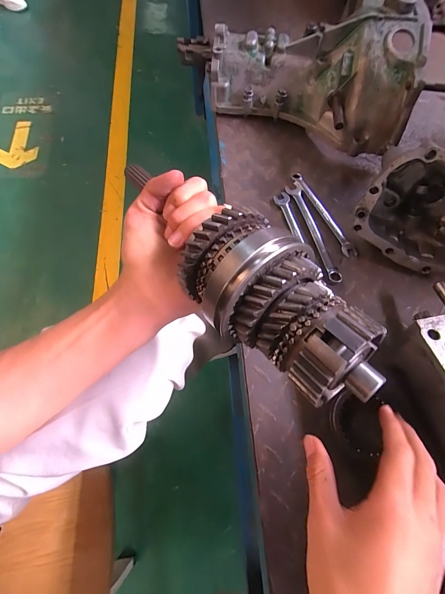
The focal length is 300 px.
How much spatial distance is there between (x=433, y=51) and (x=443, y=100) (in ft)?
0.510

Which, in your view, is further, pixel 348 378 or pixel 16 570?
pixel 16 570

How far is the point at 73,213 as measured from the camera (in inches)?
51.01

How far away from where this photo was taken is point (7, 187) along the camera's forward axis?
1.300 meters

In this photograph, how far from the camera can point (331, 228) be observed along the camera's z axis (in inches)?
16.45

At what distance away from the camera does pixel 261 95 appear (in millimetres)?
473

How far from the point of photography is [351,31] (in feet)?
1.314

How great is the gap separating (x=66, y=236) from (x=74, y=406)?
45.44 inches

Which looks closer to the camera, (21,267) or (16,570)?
(16,570)

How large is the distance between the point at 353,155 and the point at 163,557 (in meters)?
1.028

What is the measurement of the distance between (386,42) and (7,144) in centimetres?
162.9

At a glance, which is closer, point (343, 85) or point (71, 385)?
point (71, 385)

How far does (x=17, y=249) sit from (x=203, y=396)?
93.1 cm

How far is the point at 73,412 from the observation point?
0.285 metres

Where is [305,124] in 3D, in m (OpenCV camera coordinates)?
(0.135, -0.281, 0.473)

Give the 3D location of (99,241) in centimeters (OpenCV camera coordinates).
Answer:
(-47.6, -22.0, 117.3)

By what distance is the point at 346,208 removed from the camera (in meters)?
0.429

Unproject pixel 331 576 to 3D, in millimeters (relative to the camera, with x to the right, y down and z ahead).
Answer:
(67, 171, 190)

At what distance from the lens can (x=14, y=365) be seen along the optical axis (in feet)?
0.845

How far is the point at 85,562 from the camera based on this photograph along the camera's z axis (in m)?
0.487

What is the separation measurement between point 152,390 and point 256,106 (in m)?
0.461

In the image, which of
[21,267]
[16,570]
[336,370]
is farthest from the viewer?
[21,267]

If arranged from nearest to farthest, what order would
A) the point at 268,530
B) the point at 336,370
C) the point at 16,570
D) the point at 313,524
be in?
the point at 336,370 → the point at 313,524 → the point at 268,530 → the point at 16,570
